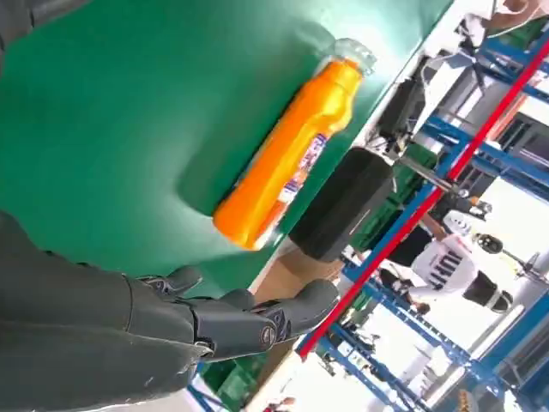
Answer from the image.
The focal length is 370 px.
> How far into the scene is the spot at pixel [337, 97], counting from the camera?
46.1 cm.
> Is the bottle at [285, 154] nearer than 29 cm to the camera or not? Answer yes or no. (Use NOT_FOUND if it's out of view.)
No.
